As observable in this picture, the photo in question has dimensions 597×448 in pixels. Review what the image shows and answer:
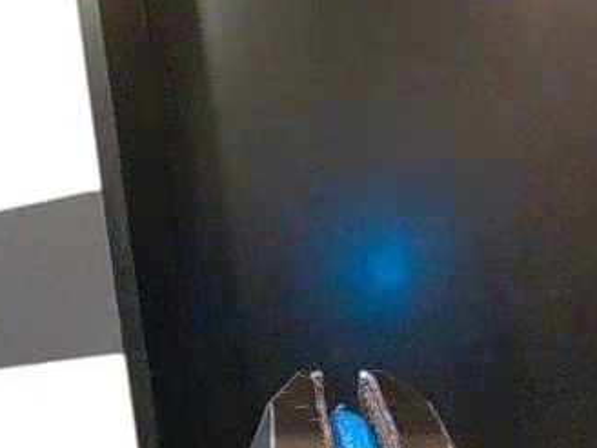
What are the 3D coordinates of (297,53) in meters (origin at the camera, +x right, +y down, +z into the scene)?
(-0.002, -0.216, 0.968)

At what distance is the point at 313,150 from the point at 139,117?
9.41 inches

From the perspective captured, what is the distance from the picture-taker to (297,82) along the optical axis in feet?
3.164

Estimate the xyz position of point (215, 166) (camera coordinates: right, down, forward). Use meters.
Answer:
(-0.110, -0.075, 0.987)

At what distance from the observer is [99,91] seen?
3.184 ft

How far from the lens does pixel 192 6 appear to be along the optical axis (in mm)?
1018

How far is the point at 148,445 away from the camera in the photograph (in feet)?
2.918

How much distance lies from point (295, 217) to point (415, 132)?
0.181m

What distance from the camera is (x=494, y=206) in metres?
0.877

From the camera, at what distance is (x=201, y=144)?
0.996 metres

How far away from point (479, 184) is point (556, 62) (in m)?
0.162

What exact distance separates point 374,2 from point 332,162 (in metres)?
0.203

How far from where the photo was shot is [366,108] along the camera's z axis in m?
0.934

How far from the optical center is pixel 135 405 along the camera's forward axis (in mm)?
902

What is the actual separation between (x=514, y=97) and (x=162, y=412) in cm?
57.2

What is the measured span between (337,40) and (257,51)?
0.351ft

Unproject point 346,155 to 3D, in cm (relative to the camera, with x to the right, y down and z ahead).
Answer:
(5.9, -8.4, 93.3)

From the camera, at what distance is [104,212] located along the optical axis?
0.961m
